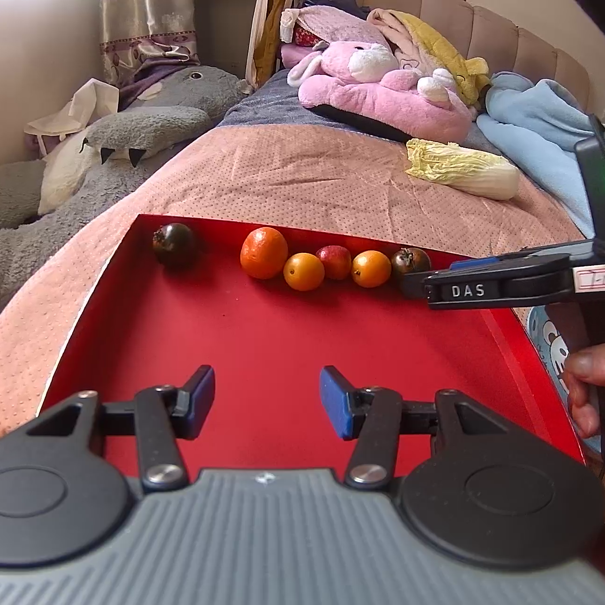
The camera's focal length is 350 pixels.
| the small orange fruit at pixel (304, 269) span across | 33mm |
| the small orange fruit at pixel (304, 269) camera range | 265mm |
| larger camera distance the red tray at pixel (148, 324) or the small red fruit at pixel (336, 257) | the small red fruit |
